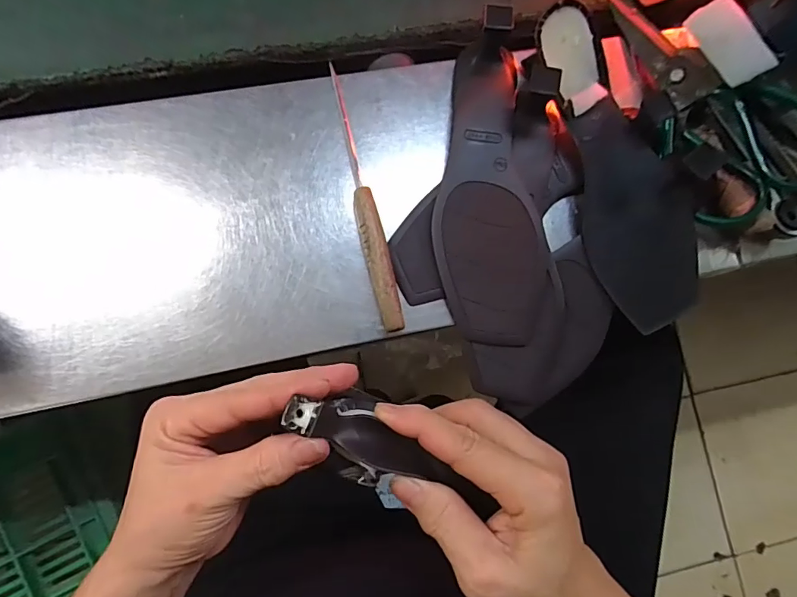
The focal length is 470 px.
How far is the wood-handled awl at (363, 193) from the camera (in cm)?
33.2
